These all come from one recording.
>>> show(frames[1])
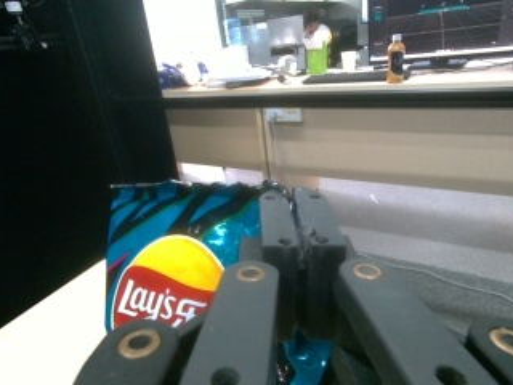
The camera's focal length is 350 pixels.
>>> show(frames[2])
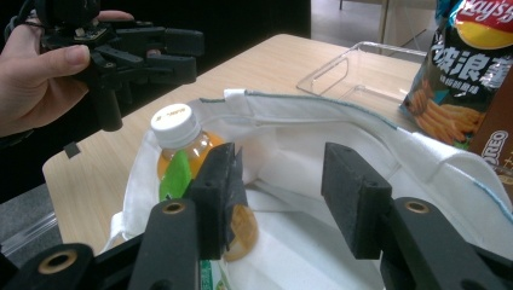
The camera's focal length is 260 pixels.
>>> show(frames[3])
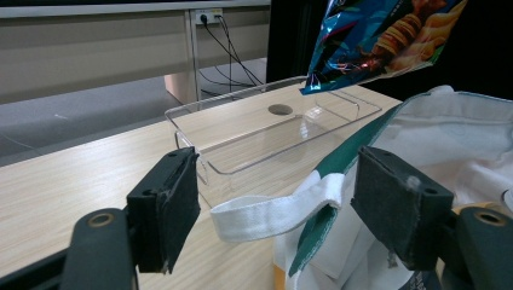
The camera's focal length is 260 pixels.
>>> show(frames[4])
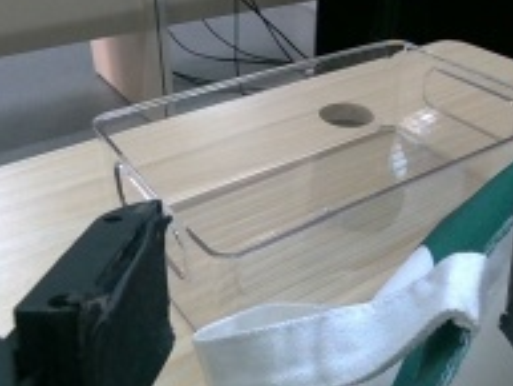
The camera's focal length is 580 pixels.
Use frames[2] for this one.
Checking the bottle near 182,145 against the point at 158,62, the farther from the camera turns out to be the point at 158,62.
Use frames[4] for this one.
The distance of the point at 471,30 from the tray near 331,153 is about 1.06 metres.
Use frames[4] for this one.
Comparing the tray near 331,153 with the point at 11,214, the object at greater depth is the tray near 331,153.
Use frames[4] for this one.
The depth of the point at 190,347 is 0.30 metres.
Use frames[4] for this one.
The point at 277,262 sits 0.28 metres from the camera.
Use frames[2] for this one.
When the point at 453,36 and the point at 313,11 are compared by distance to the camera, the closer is the point at 453,36.
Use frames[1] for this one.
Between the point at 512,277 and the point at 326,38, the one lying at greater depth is the point at 326,38.
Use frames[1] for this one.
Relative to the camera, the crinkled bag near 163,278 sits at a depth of 0.14 metres.
